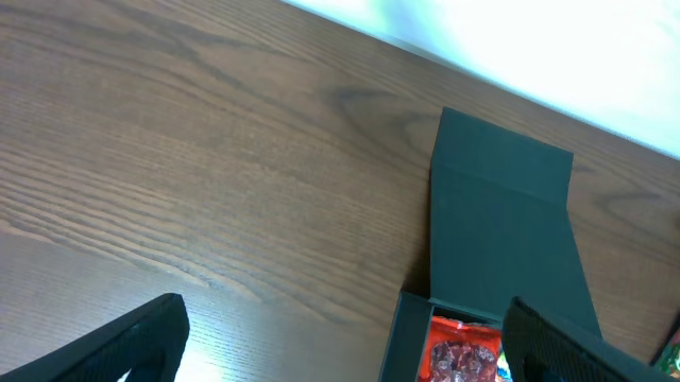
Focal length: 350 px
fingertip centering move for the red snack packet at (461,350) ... 13 cm right / 24 cm down
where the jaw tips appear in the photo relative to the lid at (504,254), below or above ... below
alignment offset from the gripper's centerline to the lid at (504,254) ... 18 cm right / 16 cm down
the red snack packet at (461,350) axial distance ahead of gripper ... 18 cm
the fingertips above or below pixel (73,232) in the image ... below
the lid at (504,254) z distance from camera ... 39 cm
